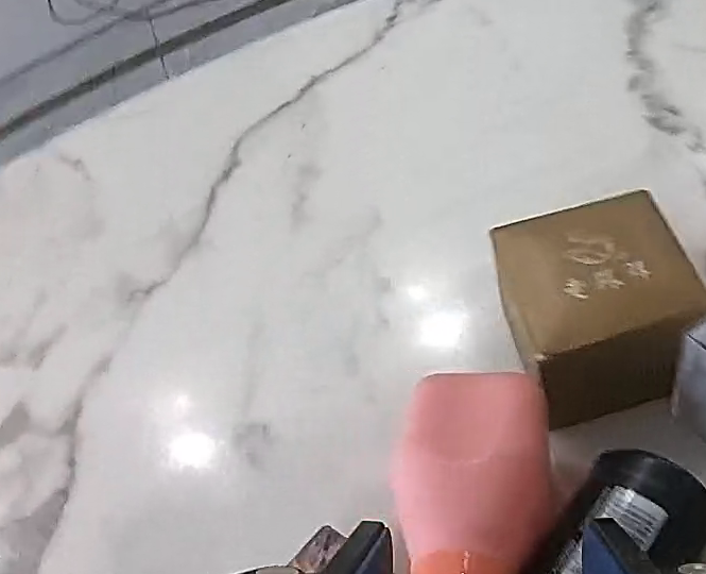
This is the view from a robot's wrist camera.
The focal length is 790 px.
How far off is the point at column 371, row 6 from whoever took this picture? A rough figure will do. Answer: 47 cm
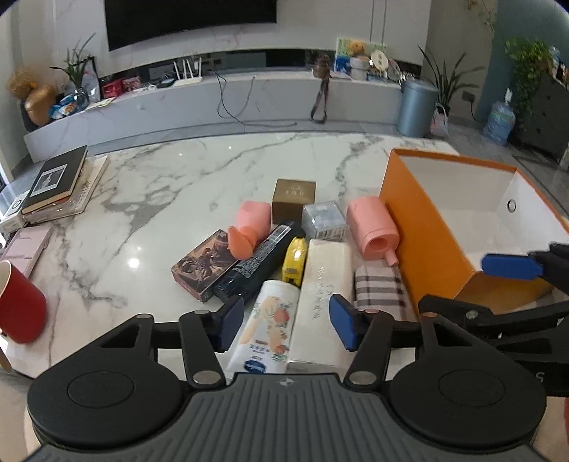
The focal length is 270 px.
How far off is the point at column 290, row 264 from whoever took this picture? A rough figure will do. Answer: 27 cm
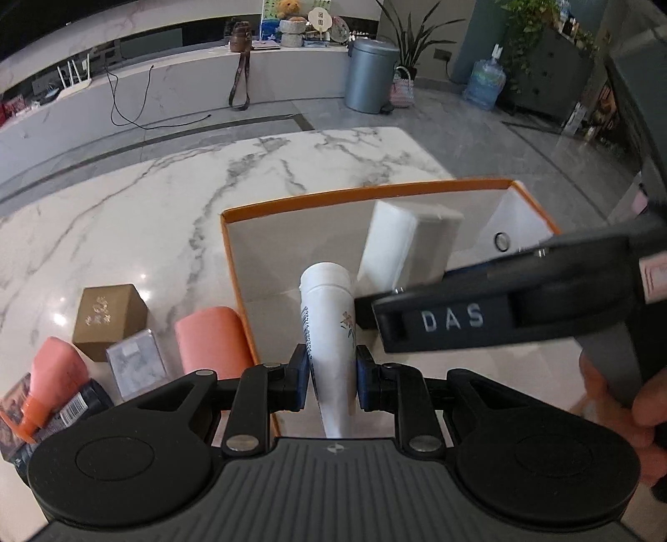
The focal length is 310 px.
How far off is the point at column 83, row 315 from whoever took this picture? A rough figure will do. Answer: 20 cm
